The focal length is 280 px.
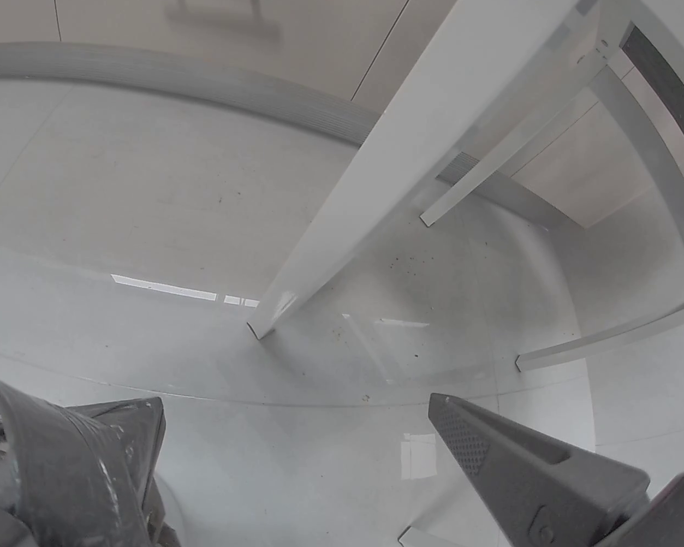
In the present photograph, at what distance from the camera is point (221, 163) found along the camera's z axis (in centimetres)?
37.7

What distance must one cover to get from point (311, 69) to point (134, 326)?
40.3 cm

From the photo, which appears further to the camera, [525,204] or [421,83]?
[525,204]

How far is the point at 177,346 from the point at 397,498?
32.4 centimetres

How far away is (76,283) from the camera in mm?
225

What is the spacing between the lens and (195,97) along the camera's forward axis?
0.407 meters

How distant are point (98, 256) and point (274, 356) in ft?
0.781

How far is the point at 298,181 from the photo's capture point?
43.1cm

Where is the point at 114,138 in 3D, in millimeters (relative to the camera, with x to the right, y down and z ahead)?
(-331, -202, 306)

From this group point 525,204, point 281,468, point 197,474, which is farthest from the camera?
point 525,204

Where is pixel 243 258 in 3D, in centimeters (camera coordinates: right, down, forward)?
(-12.2, -1.8, 33.7)

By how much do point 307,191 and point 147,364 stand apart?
32.9cm

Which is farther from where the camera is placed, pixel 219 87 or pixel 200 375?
pixel 219 87

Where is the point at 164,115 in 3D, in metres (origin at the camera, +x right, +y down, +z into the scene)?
(-0.284, -0.261, 0.362)

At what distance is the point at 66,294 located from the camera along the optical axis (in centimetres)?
21.6

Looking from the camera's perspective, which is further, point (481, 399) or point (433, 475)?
point (481, 399)

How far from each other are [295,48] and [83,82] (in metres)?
0.406

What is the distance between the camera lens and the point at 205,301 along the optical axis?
29.4 centimetres

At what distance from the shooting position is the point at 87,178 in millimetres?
268

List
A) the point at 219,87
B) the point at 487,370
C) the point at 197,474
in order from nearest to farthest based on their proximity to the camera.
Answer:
the point at 197,474
the point at 219,87
the point at 487,370

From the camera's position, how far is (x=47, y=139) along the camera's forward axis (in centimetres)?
24.8

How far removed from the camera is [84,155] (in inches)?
10.81

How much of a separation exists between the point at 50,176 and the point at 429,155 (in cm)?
45.1
